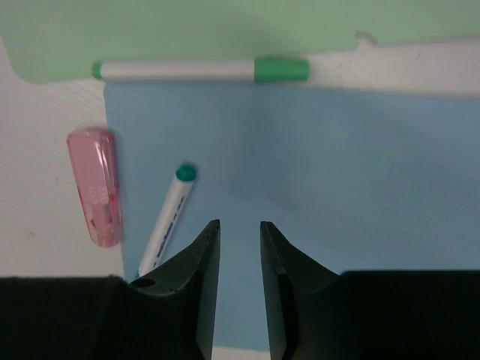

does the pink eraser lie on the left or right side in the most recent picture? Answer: Left
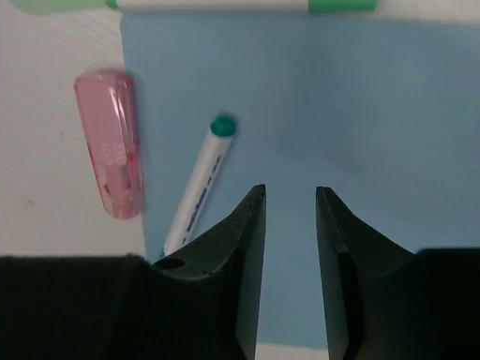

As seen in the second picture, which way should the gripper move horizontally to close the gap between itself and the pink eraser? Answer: Left
